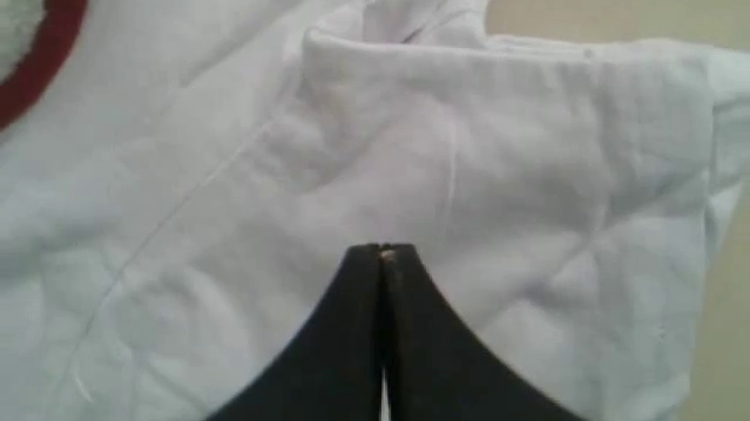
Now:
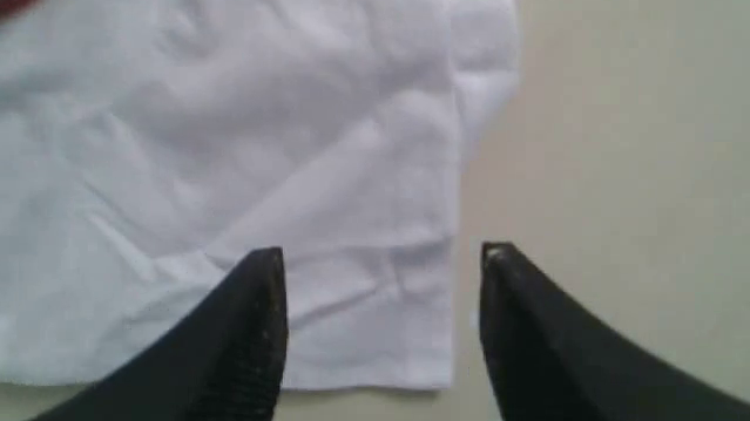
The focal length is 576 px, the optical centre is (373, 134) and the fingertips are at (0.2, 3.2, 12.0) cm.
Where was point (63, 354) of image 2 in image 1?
out of view
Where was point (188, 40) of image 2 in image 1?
[309, 155]
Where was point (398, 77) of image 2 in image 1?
[635, 198]
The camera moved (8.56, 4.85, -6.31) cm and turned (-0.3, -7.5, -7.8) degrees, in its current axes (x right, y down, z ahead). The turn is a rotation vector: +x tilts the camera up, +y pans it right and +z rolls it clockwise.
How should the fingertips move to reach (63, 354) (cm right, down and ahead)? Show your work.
Match in image 1: out of view, so can't triangulate
Estimated depth ≈ 25.0 cm
Right of the camera ≈ -13.2 cm
Down from the camera ≈ 9.4 cm
Offset = (right, down, depth) − fingertips = (-13.2, 9.4, 25.0) − (0.2, 3.2, 12.0) = (-13.4, 6.2, 13.0) cm
Would the fingertips close on that exact spot? no
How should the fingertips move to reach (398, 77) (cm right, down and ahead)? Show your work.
Match in image 1: (635, 198)
Lens distortion: small
Corrected for the turn = (635, 198) rotated by (0.3, 7.5, 7.8) degrees = (720, 242)
Parallax in x = 720 − 398 = 322 px
Pixels from centre = 720 − 373 = 347 px
Depth = (focal length × move right − pixels from centre × move ahead) ÷ parallax = (576 × 8.56 − 347 × (-6.31)) ÷ 322 = (4930.56 − (-2189.57)) ÷ 322 = 7120.13 ÷ 322 = 22.1 cm
Right of the camera = (x − centre x) × depth ÷ focal length = (398 − 373) × 22.1 ÷ 576 = 1.0 cm
Down from the camera = (y − centre y) × depth ÷ focal length = (77 − 134) × 22.1 ÷ 576 = -2.2 cm
Offset = (right, down, depth) − fingertips = (1.0, -2.2, 22.1) − (0.2, 3.2, 12.0) = (0.8, -5.4, 10.1) cm
Would the fingertips close on that exact spot? no
